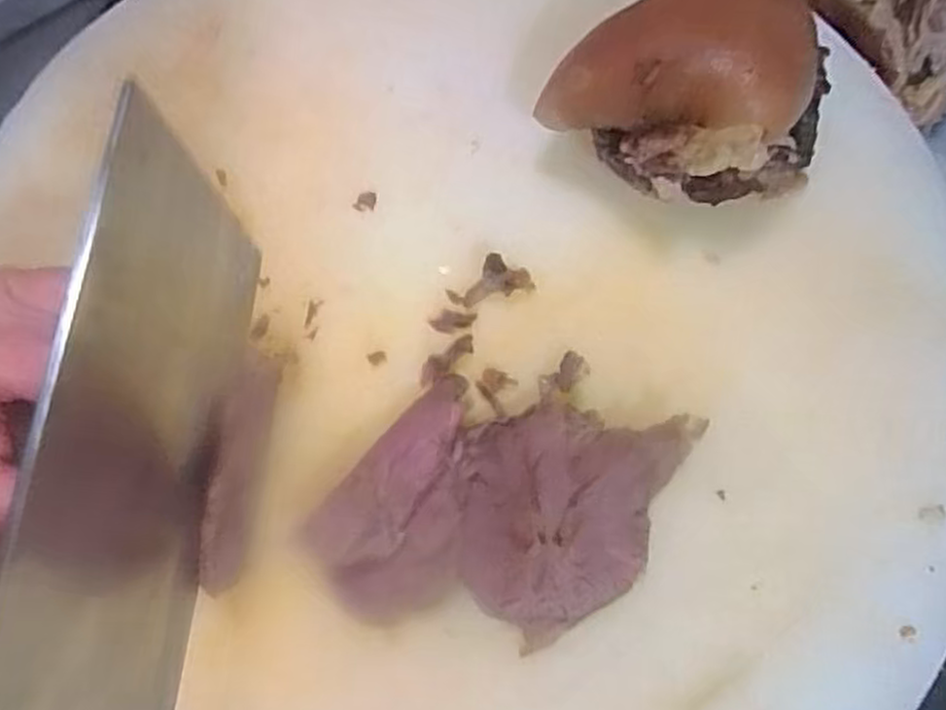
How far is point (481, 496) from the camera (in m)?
0.225
